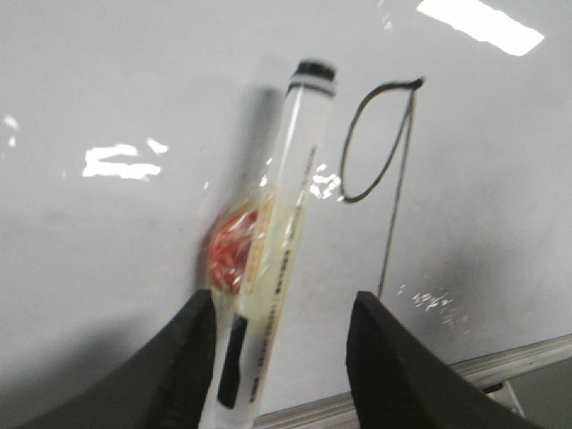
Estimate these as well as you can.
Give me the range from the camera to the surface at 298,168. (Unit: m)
around 0.140 m
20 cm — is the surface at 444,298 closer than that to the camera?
no
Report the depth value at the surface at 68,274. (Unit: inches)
around 5.3 in
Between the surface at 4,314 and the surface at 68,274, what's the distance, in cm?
around 1.9 cm
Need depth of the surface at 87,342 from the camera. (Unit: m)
around 0.141 m
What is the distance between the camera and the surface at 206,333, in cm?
around 9.7 cm
